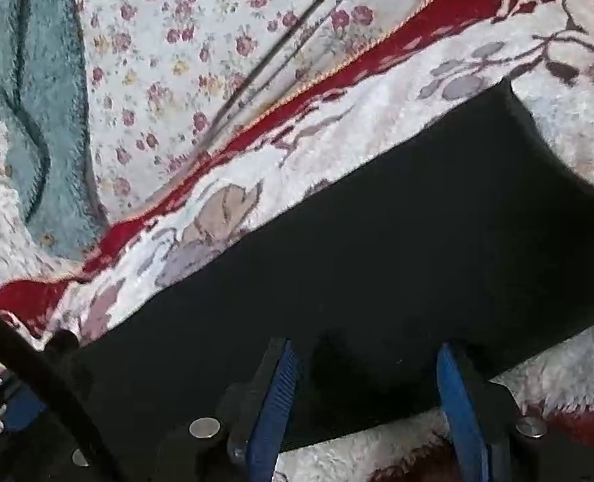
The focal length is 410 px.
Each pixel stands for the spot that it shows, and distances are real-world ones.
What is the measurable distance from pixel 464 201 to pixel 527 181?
2.5cm

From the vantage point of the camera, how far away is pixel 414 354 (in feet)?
0.416

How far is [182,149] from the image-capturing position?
546mm

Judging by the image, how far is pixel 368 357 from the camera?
13.7 cm

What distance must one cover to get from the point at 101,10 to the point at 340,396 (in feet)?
2.121

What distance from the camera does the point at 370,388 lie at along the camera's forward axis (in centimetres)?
13.3

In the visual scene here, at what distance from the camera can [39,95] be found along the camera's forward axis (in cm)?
59.6

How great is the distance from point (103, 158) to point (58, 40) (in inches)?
8.92

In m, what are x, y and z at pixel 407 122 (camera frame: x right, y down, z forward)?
(0.064, -0.071, 0.229)

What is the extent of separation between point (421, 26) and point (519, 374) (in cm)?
36.8

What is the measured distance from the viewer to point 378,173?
0.571 ft

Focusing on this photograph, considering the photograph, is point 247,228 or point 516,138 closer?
point 516,138

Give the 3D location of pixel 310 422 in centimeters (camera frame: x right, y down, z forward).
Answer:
(0.4, 6.8, 14.3)

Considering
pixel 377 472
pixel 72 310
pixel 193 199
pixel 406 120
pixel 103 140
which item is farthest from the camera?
pixel 103 140

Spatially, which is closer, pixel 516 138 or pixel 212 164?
pixel 516 138

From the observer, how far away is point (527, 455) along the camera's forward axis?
0.062 metres

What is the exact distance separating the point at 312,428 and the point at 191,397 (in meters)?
0.066

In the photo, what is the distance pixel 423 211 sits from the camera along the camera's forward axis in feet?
0.487

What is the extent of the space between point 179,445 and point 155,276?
28.5cm

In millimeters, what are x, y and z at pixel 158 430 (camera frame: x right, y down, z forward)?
(-72, 92, 179)

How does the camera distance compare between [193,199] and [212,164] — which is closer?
[193,199]

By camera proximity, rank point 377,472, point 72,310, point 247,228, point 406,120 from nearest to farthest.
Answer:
point 377,472 → point 406,120 → point 247,228 → point 72,310

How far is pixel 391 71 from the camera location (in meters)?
0.301
